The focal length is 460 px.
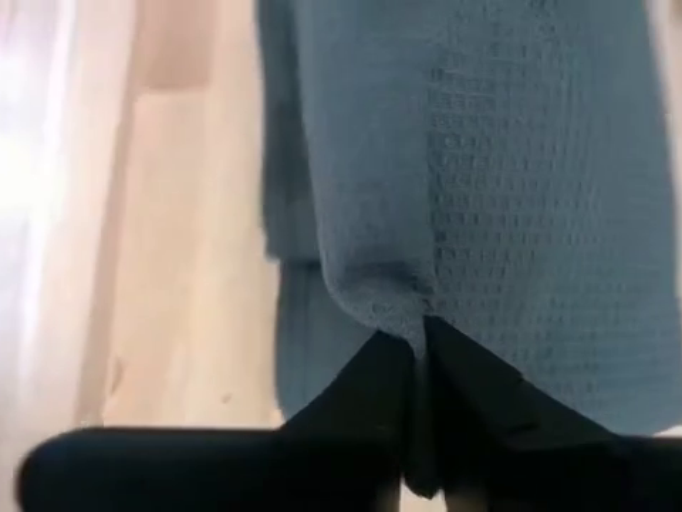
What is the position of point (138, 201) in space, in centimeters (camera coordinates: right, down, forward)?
(-10.8, -2.9, 24.8)

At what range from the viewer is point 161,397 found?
8.93 inches

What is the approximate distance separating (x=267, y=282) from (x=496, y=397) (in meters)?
0.17

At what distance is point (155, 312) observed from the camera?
0.23 meters

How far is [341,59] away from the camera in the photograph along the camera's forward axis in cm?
15.4

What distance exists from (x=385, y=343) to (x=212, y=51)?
0.746 ft

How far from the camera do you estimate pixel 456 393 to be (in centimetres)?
7.1

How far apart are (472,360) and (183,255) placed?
191mm

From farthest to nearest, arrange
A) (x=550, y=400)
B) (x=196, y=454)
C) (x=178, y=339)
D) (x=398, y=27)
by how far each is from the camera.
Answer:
1. (x=178, y=339)
2. (x=398, y=27)
3. (x=550, y=400)
4. (x=196, y=454)

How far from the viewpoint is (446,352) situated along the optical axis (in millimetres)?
83

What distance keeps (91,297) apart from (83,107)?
0.361 feet

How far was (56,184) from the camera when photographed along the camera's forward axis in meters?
0.26

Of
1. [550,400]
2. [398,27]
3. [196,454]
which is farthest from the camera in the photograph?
[398,27]

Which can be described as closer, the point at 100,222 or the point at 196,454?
the point at 196,454

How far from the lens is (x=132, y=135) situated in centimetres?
25.7

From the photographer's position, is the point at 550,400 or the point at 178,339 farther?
the point at 178,339

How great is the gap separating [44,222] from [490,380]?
0.27 meters

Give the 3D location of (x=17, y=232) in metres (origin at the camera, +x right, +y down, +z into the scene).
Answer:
(-0.179, -0.013, 0.260)

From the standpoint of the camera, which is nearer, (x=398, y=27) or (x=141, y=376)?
(x=398, y=27)

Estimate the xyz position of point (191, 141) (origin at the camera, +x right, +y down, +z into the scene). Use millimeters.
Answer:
(-80, -61, 249)

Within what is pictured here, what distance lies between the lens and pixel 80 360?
239 millimetres

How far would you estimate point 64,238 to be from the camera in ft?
0.83

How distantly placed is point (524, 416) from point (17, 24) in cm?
35.7
